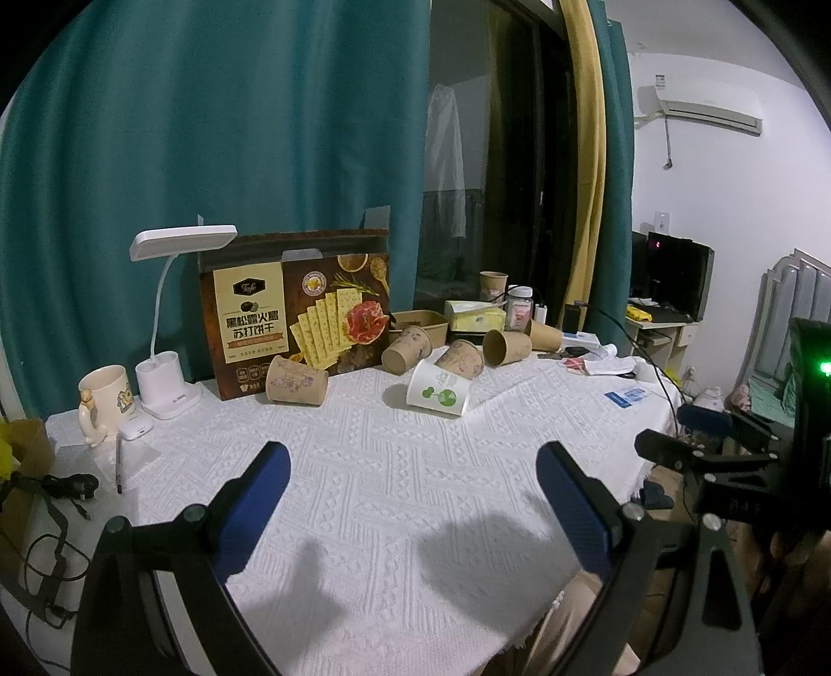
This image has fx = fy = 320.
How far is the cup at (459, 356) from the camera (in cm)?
56.8
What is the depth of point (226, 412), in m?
0.439
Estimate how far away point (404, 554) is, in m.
0.252
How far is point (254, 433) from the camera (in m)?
0.398
